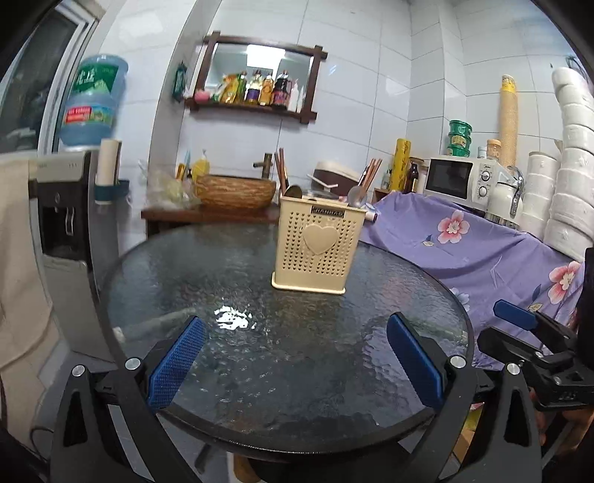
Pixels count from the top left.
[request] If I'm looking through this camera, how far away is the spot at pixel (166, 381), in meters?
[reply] 0.068
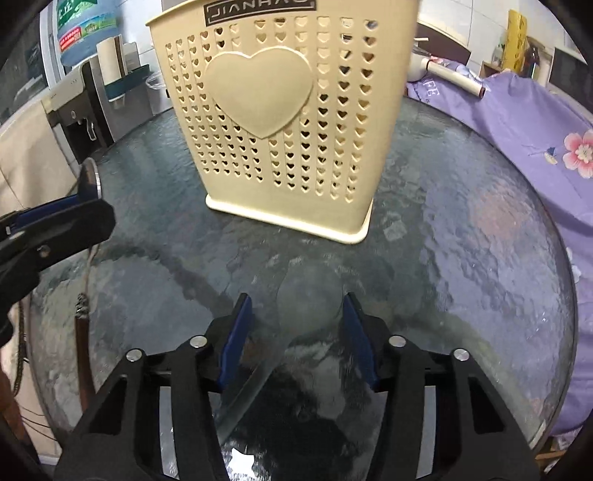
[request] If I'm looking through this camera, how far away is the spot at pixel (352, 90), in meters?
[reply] 0.078
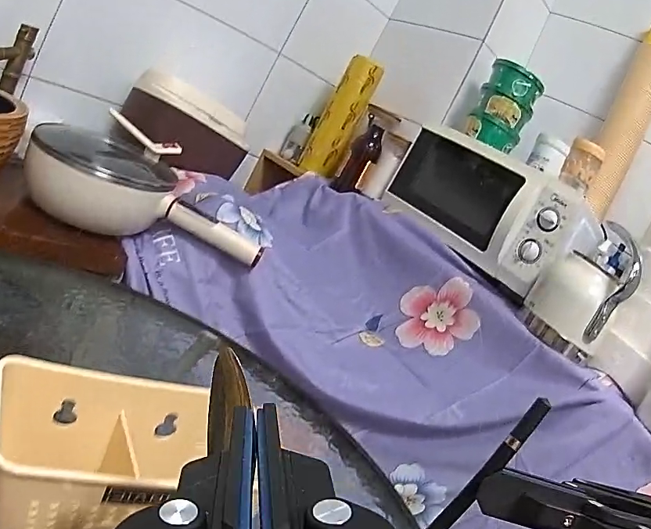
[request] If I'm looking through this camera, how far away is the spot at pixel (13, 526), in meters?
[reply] 0.153
